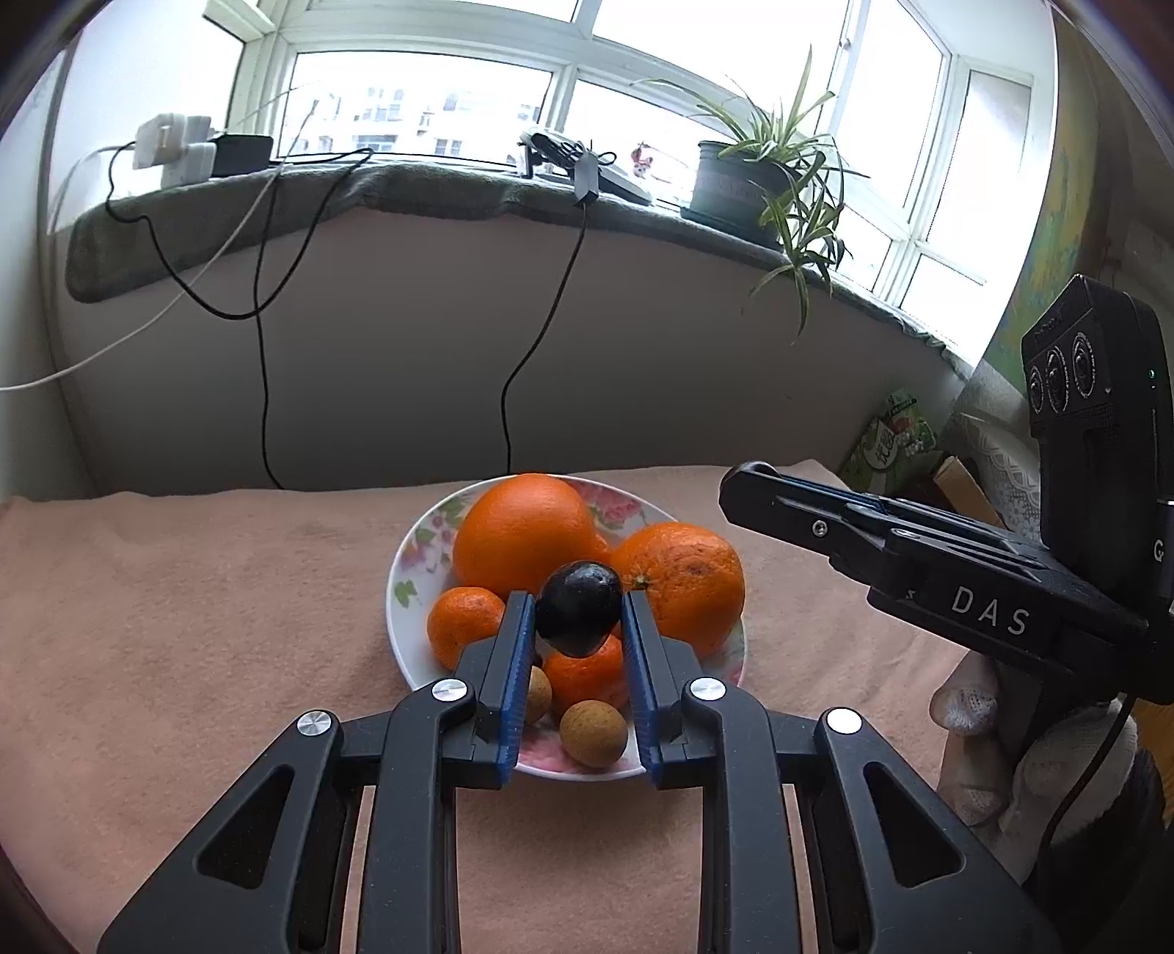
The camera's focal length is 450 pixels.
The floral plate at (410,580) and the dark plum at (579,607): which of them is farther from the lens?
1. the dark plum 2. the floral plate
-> 2.
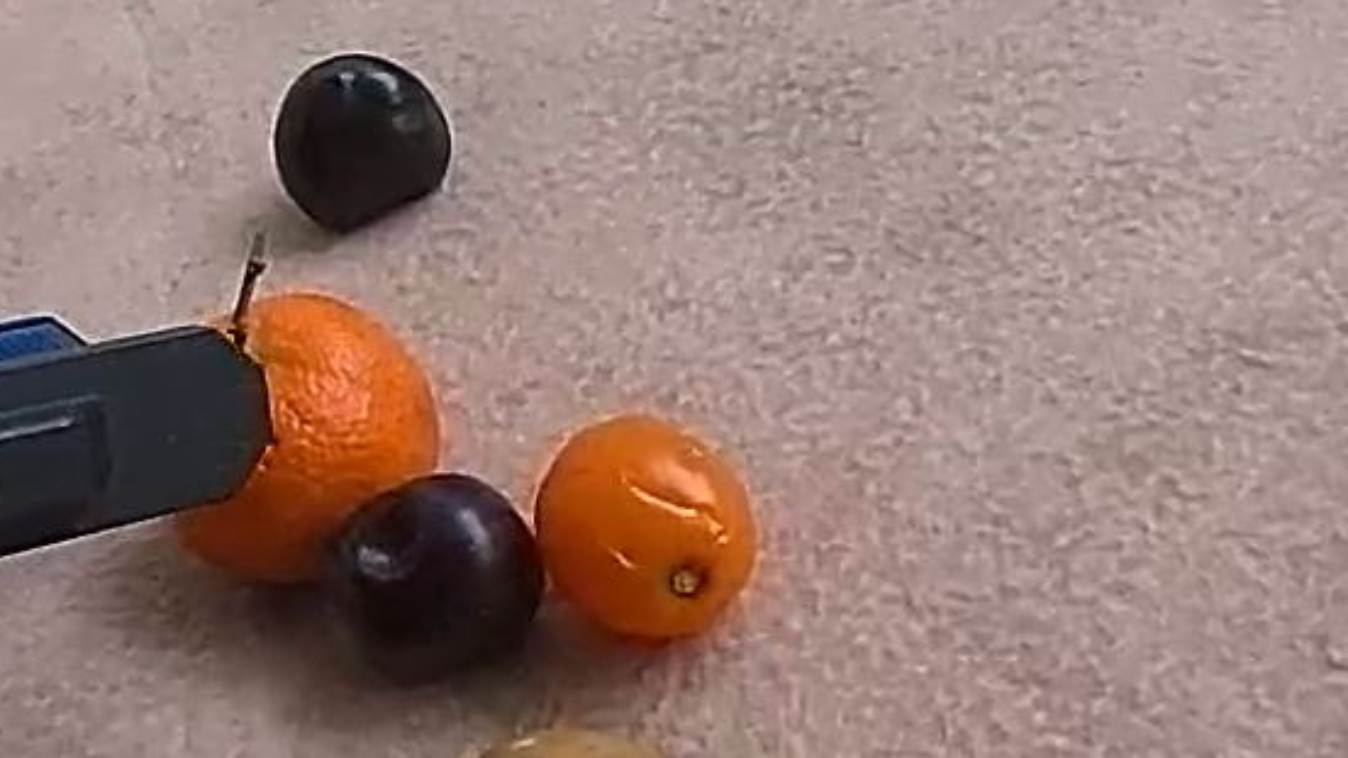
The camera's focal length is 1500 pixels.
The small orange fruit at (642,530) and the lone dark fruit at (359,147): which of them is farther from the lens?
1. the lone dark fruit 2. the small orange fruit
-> 1.
